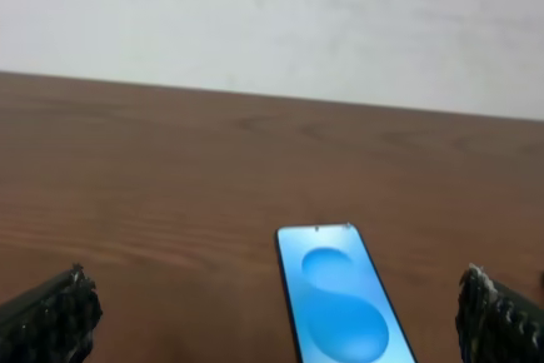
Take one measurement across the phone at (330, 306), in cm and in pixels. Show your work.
Actual size ≈ 7.3 cm
Edge pixels: (290, 314), (386, 296)
Size in pixels = √((386 - 290)² + (314 - 296)²) = 98 px
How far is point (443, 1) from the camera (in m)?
0.551
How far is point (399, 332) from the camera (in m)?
0.276
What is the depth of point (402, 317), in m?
0.295
